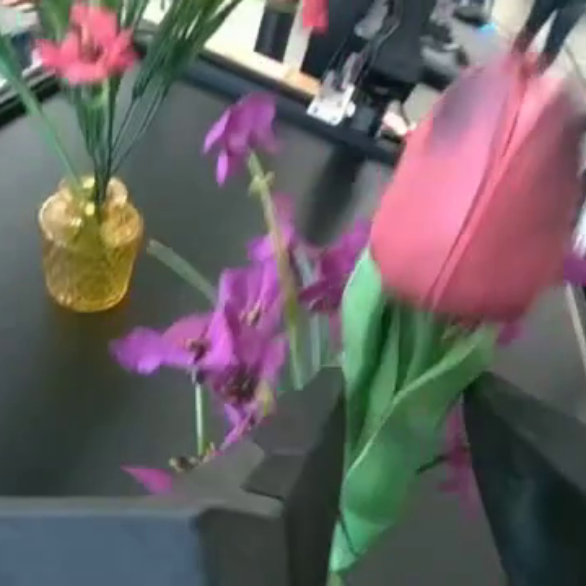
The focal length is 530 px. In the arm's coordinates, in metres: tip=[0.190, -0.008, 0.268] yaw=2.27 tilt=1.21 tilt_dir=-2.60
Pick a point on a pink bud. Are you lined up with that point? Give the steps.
Pink bud: pixel (487, 186)
Spot straight below the gripper: (408, 389)
Error right in the image ≈ -0.008 m (measured in the arm's xy plane; from this camera angle, the point appears right of the landing spot)
Error up in the image ≈ 0.003 m
Image right, in the arm's axes = (cos(yaw), sin(yaw)) = (cos(2.27), sin(2.27)) = (-0.644, 0.765)
Image up, in the arm's axes = (-sin(yaw), cos(yaw)) = (-0.765, -0.644)
Move = error right × image right + error up × image up = -0.008 × (-0.644, 0.765) + 0.003 × (-0.765, -0.644) = (0.003, -0.008) m
Target = tip + move = (0.190, -0.008) + (0.003, -0.008) = (0.193, -0.016) m
Length of the move = √(0.003² + (-0.008)²) = 0.009 m
Lined up (within 0.02 m)? 0.009 < 0.02, so yes
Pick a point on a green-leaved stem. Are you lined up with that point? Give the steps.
Green-leaved stem: pixel (380, 432)
Spot straight below the gripper: (408, 389)
Error right in the image ≈ -0.006 m
Error up in the image ≈ -0.010 m
Image right, in the arm's axes = (cos(yaw), sin(yaw)) = (cos(2.27), sin(2.27)) = (-0.644, 0.765)
Image up, in the arm's axes = (-sin(yaw), cos(yaw)) = (-0.765, -0.644)
Move = error right × image right + error up × image up = -0.006 × (-0.644, 0.765) + (-0.010) × (-0.765, -0.644) = (0.012, 0.002) m
Target = tip + move = (0.190, -0.008) + (0.012, 0.002) = (0.202, -0.006) m
Length of the move = √(0.012² + 0.002²) = 0.012 m
Lined up (within 0.02 m)? 0.012 < 0.02, so yes
